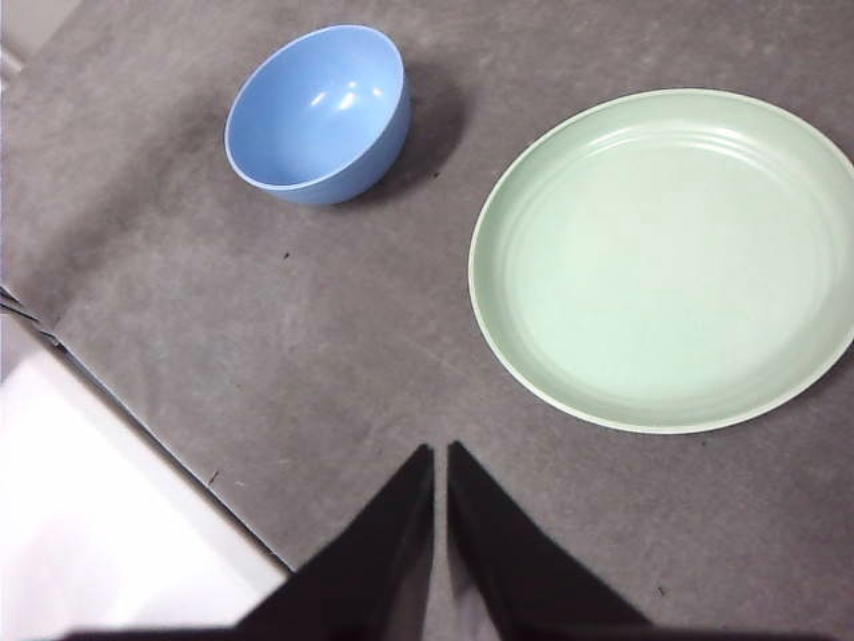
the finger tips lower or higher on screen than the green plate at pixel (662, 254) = lower
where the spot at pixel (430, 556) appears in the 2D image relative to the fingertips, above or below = below
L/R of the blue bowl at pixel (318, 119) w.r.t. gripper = left
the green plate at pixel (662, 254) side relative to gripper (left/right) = right
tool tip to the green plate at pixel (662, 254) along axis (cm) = 22.2
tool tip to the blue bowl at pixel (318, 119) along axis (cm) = 39.3
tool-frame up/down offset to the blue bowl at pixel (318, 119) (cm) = up 4.6
